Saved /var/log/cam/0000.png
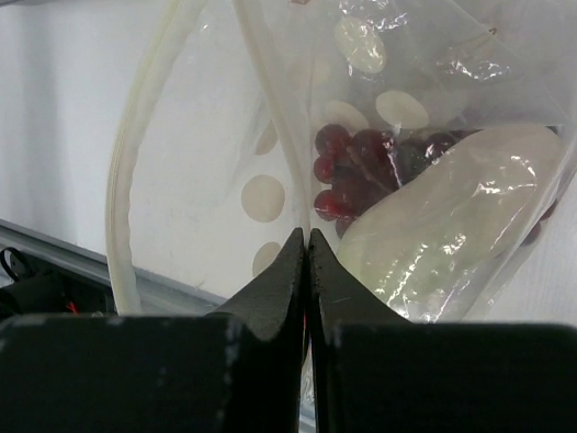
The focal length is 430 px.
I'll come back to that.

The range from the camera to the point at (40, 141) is 483 mm.
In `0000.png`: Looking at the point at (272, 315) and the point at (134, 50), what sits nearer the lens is the point at (272, 315).
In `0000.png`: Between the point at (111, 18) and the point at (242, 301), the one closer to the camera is the point at (242, 301).
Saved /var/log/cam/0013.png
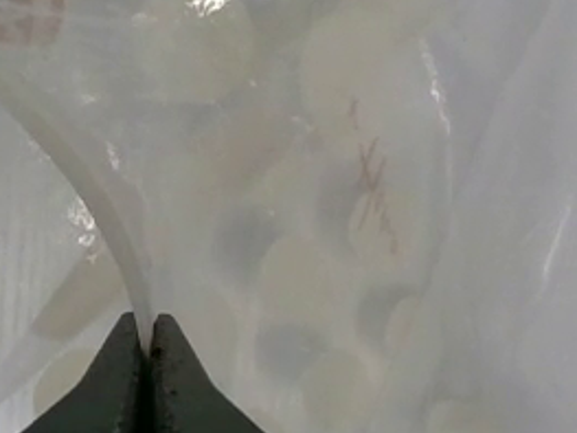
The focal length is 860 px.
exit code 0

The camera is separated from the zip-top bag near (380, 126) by 356 mm.
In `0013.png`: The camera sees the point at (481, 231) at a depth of 367 mm.
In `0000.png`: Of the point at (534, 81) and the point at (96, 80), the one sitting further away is the point at (96, 80).
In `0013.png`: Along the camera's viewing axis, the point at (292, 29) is 348 mm out.
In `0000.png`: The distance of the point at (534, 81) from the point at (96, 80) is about 403 mm.
